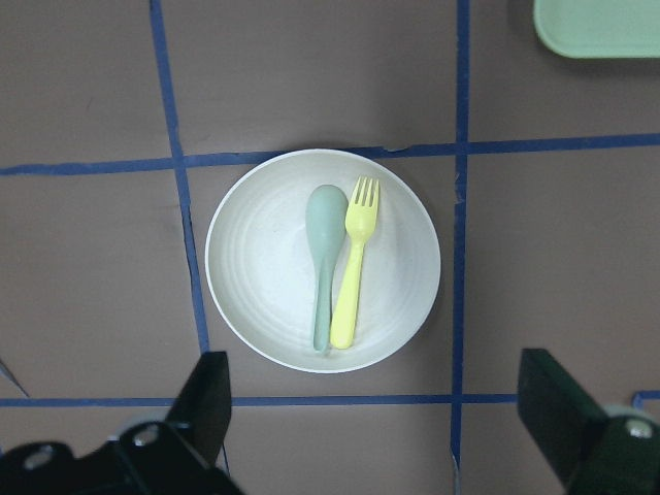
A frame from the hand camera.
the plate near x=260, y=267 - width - 198 millimetres.
